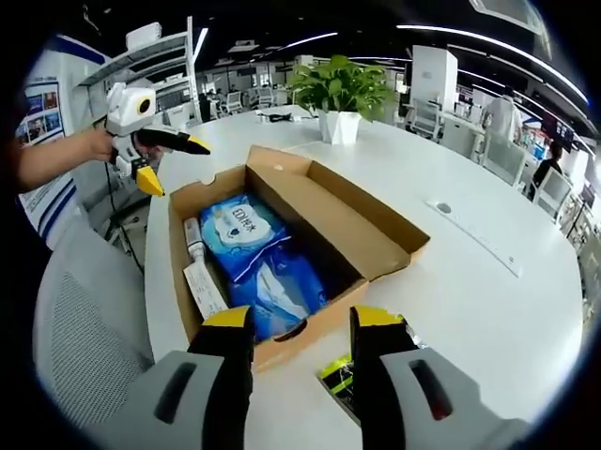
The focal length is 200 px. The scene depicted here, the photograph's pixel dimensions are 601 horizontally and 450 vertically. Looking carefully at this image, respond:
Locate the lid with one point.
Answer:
(362, 219)

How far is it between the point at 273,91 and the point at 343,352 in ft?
19.44

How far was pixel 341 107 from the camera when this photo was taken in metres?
0.56

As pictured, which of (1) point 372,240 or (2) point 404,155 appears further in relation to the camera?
(2) point 404,155

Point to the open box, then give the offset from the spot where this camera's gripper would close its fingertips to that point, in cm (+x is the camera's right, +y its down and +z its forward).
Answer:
(377,247), offset (8.3, -2.4, 10.8)

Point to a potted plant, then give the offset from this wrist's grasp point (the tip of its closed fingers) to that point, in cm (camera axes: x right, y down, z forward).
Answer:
[340,97], offset (11.2, -45.3, 40.8)

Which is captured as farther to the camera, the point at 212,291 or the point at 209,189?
the point at 209,189

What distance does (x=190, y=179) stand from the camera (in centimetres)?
52.7

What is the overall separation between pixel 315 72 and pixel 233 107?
16.635 feet

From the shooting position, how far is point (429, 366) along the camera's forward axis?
1.66 inches

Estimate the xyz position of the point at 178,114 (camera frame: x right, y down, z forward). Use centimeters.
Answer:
(-139.1, -122.1, 168.9)

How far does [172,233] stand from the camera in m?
0.22

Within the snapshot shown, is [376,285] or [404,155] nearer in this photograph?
[376,285]

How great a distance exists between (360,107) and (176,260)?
64.2cm

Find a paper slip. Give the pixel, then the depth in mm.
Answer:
[205, 287], 183 mm

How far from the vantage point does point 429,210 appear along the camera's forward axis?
36.8 centimetres

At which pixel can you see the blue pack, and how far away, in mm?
[247,247], 255 mm

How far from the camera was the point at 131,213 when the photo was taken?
1.72m

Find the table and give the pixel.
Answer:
[489,309]

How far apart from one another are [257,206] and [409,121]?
3490 mm

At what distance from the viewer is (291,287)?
0.686ft

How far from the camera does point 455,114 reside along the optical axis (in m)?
3.28

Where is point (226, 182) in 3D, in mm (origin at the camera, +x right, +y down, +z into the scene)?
(-137, -73, 341)
